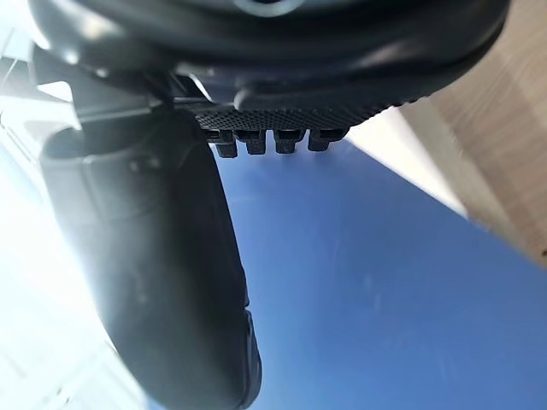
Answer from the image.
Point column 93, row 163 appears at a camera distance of 0.050 m.
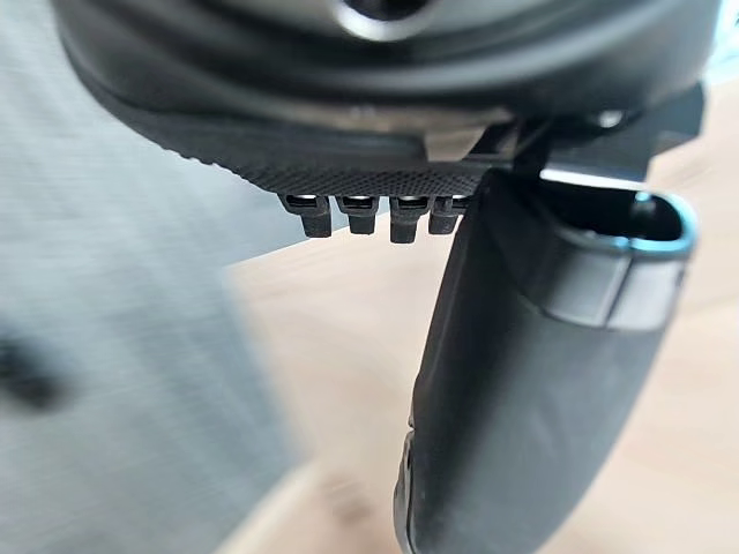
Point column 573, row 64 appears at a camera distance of 0.039 m.
